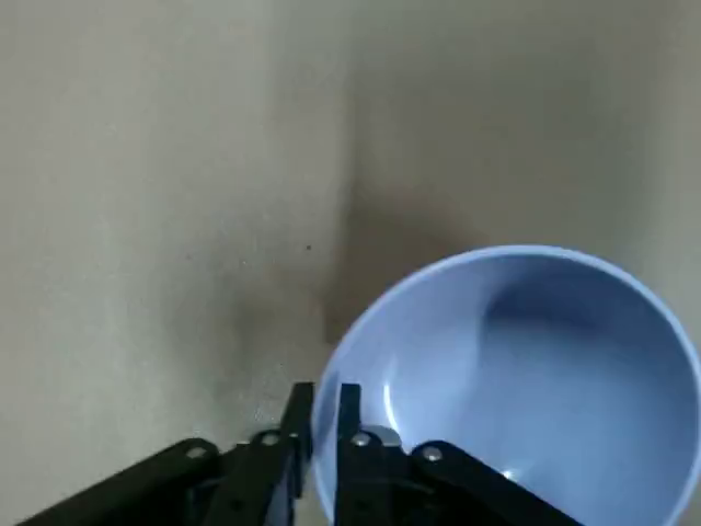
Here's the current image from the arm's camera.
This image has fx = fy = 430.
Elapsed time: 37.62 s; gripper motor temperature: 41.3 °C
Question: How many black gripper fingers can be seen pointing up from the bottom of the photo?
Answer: Two fingers

Question: How far back from the lens is the purple bowl at (525,385)?
Answer: That's 17.8 centimetres.

Question: Distance of the surface at (123,414) relative to the purple bowl at (525,385)?
Answer: About 18.1 centimetres.

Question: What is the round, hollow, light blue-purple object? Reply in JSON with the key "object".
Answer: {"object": "bowl"}

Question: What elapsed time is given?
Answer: The elapsed time is 37.62 s.

Question: From this vantage point, how far off is the surface at (175,424)?
Answer: Somewhere near 19.8 centimetres.

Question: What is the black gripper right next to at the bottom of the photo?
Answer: The black gripper is at the left rim of the light blue bowl.

Question: What distance is there between the surface at (665,255) and the surface at (80,94)?
Answer: Just about 26.3 centimetres.

